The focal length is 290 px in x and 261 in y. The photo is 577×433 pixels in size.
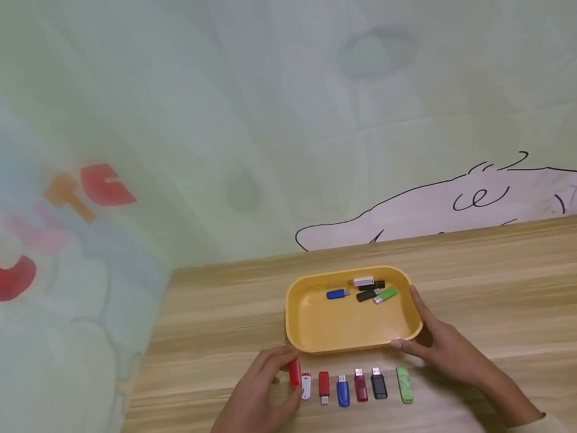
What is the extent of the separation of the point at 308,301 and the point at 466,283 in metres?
0.33

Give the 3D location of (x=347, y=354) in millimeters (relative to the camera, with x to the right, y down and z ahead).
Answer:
(109, 280, 531)

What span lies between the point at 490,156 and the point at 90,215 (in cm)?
71.9

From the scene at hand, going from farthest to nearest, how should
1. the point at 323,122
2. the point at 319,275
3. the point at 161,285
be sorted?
1. the point at 161,285
2. the point at 319,275
3. the point at 323,122

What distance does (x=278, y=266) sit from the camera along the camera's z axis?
0.69 m

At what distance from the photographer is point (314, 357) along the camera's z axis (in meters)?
0.54

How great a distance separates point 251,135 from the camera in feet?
1.58

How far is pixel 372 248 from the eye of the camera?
0.69 meters

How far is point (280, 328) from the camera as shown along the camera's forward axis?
1.942 feet

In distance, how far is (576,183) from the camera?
0.56m

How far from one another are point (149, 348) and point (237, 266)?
0.24m

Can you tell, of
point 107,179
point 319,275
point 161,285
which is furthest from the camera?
point 161,285

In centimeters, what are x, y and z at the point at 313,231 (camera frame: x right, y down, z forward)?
(5.8, 3.7, 66.3)

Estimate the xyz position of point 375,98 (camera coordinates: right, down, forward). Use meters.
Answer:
(0.131, -0.197, 0.433)

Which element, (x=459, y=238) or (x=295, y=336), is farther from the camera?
(x=459, y=238)

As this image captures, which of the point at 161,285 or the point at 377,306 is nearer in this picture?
the point at 377,306

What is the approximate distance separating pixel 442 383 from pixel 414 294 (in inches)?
6.28

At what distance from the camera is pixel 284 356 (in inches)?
17.20

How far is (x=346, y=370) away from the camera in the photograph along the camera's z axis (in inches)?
20.19

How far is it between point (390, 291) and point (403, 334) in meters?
0.10

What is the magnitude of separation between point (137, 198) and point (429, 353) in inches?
22.91

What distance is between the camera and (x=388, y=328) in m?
0.55

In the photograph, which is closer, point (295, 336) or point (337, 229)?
point (295, 336)
